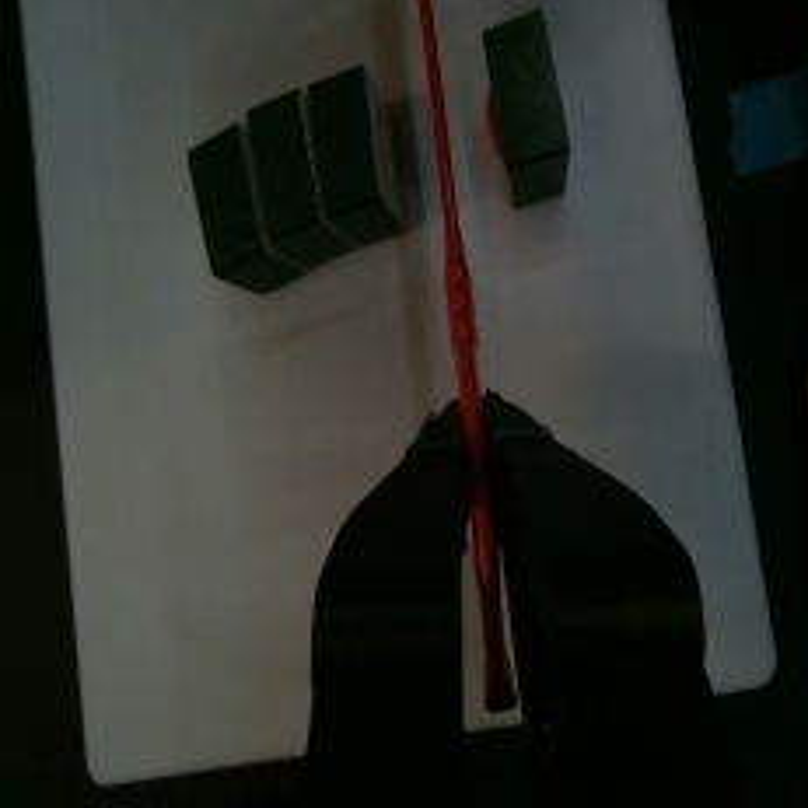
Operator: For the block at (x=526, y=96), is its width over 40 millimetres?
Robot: no
